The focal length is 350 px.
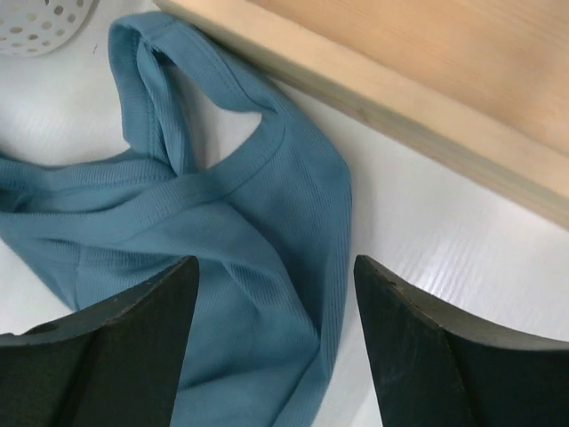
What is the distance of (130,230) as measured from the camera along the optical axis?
193 millimetres

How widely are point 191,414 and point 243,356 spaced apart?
48mm

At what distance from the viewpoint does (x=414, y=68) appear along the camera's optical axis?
7.69 inches

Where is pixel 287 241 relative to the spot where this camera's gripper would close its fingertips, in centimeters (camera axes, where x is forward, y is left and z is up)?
(5.9, -0.6, 0.5)

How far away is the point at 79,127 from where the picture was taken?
0.235m

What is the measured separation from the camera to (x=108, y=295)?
21.5 cm

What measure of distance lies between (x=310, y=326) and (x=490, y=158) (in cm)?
11.7

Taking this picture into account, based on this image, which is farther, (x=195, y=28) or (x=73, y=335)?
(x=195, y=28)

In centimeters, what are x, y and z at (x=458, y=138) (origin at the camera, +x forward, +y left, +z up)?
(15.0, -7.6, 3.4)

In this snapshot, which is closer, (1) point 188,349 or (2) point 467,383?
(2) point 467,383

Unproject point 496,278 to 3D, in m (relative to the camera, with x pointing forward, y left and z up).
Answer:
(0.197, -0.121, -0.036)

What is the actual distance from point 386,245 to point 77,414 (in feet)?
0.569

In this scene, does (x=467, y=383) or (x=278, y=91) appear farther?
(x=278, y=91)

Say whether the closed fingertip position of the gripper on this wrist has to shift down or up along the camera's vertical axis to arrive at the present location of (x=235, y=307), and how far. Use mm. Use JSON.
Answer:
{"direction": "down", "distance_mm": 29}

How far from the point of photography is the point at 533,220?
7.58 inches

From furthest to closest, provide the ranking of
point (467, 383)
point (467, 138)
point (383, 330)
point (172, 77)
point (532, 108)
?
point (172, 77) > point (532, 108) > point (467, 138) > point (383, 330) > point (467, 383)

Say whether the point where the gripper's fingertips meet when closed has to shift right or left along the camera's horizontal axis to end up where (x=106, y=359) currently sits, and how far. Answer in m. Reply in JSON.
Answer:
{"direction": "left", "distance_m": 0.034}

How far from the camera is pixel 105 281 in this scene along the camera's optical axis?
21.4 centimetres

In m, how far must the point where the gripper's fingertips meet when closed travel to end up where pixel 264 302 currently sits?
0.039

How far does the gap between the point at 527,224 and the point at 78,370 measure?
0.219m

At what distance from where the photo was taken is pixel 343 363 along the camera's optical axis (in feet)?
0.696

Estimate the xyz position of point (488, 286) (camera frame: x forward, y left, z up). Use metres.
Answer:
(0.198, -0.117, -0.040)

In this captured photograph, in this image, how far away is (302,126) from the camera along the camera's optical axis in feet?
0.640

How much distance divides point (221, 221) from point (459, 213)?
0.134 metres

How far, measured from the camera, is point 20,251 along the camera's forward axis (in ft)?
0.768

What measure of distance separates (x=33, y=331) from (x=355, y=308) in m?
0.170

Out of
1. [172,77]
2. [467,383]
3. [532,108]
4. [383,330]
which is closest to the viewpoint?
[467,383]
